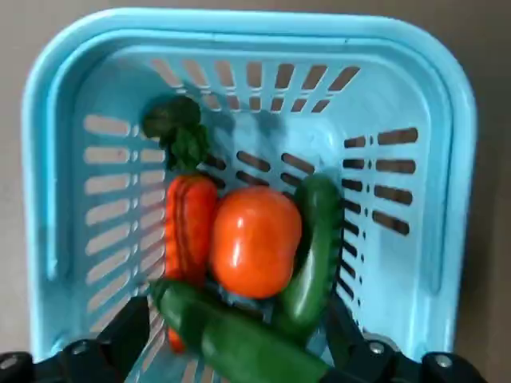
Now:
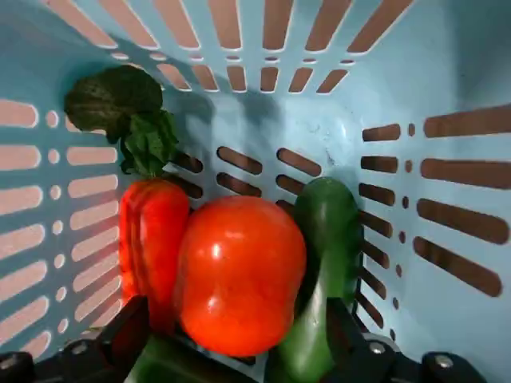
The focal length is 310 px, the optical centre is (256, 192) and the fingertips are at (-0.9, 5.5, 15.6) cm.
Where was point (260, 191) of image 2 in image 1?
[268, 185]
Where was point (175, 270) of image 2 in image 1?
[207, 239]
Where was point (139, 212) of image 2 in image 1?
[183, 197]
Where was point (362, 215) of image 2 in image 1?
[343, 201]
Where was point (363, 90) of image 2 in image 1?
[340, 113]
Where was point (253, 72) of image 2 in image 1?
[267, 100]
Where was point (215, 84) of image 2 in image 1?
[238, 107]
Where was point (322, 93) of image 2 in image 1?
[314, 113]
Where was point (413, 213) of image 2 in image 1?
[372, 195]
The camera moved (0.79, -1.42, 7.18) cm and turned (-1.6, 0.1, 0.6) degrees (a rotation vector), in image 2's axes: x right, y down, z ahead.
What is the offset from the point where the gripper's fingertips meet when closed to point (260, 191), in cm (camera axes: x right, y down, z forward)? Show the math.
Match in image 1: (268, 185)
Lens distortion: small
Without the rotation = (268, 185) rotated by (1.6, -0.1, -0.6) degrees = (267, 176)
Shift in y = 176 − 191 = -15 px
Pixels from centre = 176 − 192 = -16 px
Depth = (focal length × move down − pixels from centre × move ahead) ÷ shift = (310 × (-1.42) − (-16) × 7.18) ÷ (-15) = (-440.2 − (-114.88)) ÷ (-15) = -325.32 ÷ (-15) = 21.7 cm
Right of the camera = (x − centre x) × depth ÷ focal length = (260 − 256) × 21.7 ÷ 310 = 0.3 cm
Down from the camera = (y − centre y) × depth ÷ focal length = (191 − 192) × 21.7 ÷ 310 = -0.1 cm
From the fingertips = (right, down, depth) − fingertips = (0.3, -0.1, 21.7) − (-0.9, 5.5, 15.6) = (1.2, -5.6, 6.1) cm
Would closing now pinch that exact spot? no
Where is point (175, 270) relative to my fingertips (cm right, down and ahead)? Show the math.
Match in image 1: (207, 239)
Lens distortion: small
Without the rotation = (207, 239) rotated by (1.6, -0.1, -0.6) degrees = (207, 231)
Shift in y = 231 − 270 = -39 px
Pixels from centre = 231 − 192 = 39 px
Depth = (focal length × move down − pixels from centre × move ahead) ÷ shift = (310 × (-1.42) − 39 × 7.18) ÷ (-39) = (-440.2 − 280.02) ÷ (-39) = -720.22 ÷ (-39) = 18.5 cm
Right of the camera = (x − centre x) × depth ÷ focal length = (175 − 256) × 18.5 ÷ 310 = -4.8 cm
Down from the camera = (y − centre y) × depth ÷ focal length = (270 − 192) × 18.5 ÷ 310 = 4.7 cm
From the fingertips = (right, down, depth) − fingertips = (-4.8, 4.7, 18.5) − (-0.9, 5.5, 15.6) = (-3.9, -0.8, 2.9) cm
Would closing now pinch that exact spot? no
